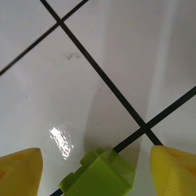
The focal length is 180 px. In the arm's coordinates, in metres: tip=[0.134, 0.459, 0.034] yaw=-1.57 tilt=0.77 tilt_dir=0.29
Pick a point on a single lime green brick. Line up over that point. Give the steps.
Single lime green brick: at (100, 175)
Where the gripper would land: (95, 156)
Offset right in the image: about 0.005 m
Offset up in the image: about -0.007 m
Image right, in the arm's axes = (cos(yaw), sin(yaw)) = (cos(-1.57), sin(-1.57)) = (0.001, -1.000)
Image up, in the arm's axes = (-sin(yaw), cos(yaw)) = (1.000, 0.001)
Move = offset right * image right + offset up * image up = 0.005 * (0.001, -1.000) + (-0.007) * (1.000, 0.001) = (-0.007, -0.005) m
Goal = tip + move = (0.134, 0.459) + (-0.007, -0.005) = (0.127, 0.454) m
Distance to move = sqrt((-0.007)^2 + (-0.005)^2) = 0.009 m
Lined up before the move (within 0.02 m)? 0.009 < 0.02, so yes
